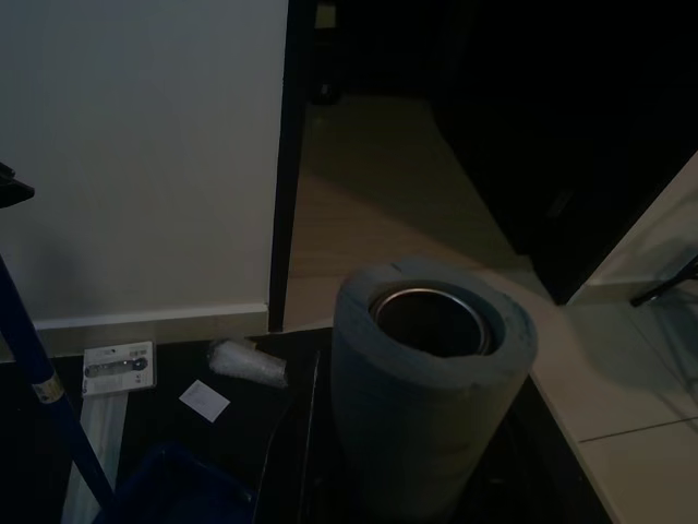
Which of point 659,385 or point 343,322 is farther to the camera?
point 659,385

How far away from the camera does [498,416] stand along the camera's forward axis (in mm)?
61

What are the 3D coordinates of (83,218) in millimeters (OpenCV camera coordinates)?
(-373, -54, 613)

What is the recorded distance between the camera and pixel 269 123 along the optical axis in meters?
0.57

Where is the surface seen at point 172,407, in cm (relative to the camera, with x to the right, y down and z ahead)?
(-30.6, 26.2, 76.0)

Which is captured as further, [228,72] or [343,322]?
[228,72]

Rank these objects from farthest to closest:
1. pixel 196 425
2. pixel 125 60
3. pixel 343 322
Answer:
pixel 196 425 > pixel 125 60 > pixel 343 322

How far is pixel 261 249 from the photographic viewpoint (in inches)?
28.84

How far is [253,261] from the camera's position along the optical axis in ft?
2.46

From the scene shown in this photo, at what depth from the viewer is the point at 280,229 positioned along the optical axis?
0.71 meters

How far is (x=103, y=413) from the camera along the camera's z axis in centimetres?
73.5

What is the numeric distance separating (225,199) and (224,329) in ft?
1.03

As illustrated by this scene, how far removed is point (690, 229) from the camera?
99.3 centimetres

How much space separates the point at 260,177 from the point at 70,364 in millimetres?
508

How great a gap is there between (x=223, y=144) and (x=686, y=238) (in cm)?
105.9

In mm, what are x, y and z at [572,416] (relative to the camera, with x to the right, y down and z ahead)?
(457, 326, 889)

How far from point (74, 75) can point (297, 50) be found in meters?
0.25

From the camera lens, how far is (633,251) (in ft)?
3.30

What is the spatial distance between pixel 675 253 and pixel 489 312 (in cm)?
126.1

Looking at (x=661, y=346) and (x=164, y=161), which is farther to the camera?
(x=661, y=346)

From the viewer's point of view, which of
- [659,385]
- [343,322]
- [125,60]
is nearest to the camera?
[343,322]

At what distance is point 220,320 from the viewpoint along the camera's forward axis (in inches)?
32.75

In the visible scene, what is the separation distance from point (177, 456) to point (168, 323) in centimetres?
24.7
